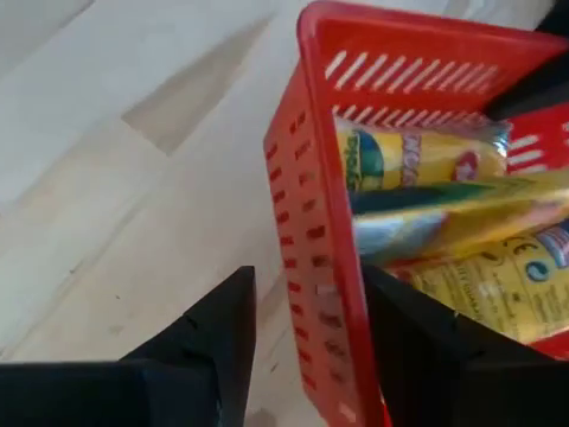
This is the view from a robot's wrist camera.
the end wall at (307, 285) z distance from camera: 111 mm
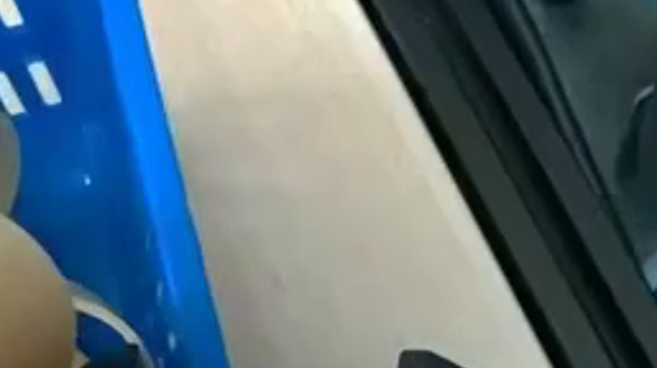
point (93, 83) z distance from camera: 138 mm
